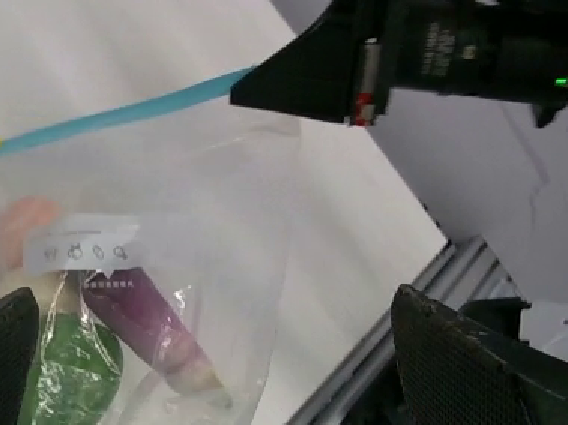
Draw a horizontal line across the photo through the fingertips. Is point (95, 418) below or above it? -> Below.
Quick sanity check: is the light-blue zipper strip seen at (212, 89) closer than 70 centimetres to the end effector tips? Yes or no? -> Yes.
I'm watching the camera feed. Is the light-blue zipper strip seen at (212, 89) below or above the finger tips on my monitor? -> Above.
